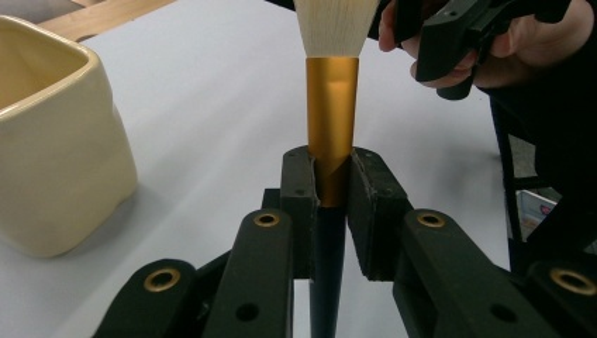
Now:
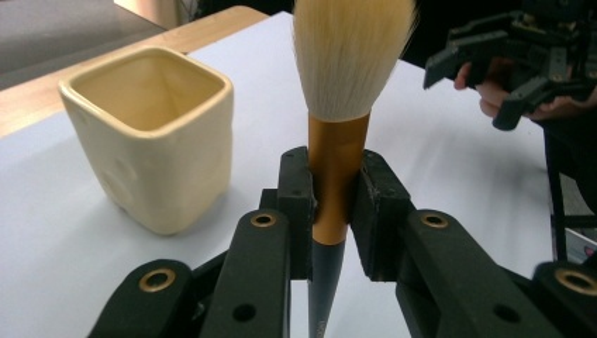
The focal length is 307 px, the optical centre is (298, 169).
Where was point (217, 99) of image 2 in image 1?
[74, 78]
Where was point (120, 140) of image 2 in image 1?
out of view
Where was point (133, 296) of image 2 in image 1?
on the gripper
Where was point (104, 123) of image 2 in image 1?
out of view
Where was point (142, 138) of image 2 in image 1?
out of view
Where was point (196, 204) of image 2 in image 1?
[84, 215]
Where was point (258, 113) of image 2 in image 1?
[180, 97]
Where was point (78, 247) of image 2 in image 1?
out of view
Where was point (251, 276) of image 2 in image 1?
on the gripper
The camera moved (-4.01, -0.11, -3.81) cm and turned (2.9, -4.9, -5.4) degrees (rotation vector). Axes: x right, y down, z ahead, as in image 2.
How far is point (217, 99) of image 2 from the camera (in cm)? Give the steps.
Match in image 1: (74, 78)
Lens distortion: small
Corrected for the turn = (74, 78) rotated by (-2.9, 4.9, 5.4) degrees = (123, 81)
Parallax in x = 123 − 217 = -94 px
Pixels from centre = 123 − 298 = -175 px
Depth = (focal length × move right − pixels from centre × move ahead) / parallax = (307 × (-4.01) − (-175) × (-3.81)) / (-94) = (-1231.07 − 666.75) / (-94) = -1897.82 / (-94) = 20.2 cm
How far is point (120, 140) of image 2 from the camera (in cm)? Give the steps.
Match in image 1: out of view, so can't triangulate
Estimated depth ≈ 16.8 cm
